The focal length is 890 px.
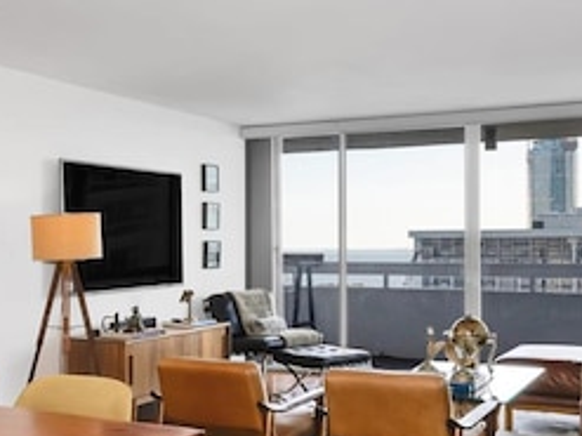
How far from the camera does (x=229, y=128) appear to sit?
888 cm

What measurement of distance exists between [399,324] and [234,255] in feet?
6.21

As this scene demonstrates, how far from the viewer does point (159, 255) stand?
7430mm

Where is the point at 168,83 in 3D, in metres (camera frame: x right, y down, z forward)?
(-0.91, -0.99, 6.54)

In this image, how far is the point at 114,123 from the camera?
22.9 ft

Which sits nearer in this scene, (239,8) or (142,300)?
(239,8)

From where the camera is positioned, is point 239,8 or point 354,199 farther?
point 354,199

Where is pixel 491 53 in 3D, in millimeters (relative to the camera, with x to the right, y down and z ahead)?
(1209, -1008, 5715)

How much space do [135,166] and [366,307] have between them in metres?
3.32

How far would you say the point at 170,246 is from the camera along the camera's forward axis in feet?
24.9

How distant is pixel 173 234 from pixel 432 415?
14.5 feet

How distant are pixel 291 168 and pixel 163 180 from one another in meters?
2.04

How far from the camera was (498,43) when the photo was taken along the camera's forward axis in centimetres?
545

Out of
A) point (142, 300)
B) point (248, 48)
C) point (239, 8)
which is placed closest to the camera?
point (239, 8)

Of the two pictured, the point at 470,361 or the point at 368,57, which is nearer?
the point at 470,361

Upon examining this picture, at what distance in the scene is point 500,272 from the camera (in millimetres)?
8743

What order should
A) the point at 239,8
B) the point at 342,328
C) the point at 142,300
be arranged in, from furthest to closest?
the point at 342,328, the point at 142,300, the point at 239,8

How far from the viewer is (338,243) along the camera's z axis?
29.5ft

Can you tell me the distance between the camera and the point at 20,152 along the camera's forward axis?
5882 millimetres

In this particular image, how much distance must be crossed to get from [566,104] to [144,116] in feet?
11.6

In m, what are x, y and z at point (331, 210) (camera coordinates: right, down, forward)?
(0.38, -0.06, 9.03)

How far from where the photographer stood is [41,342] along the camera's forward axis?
5.65 metres

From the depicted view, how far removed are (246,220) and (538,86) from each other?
11.3 feet
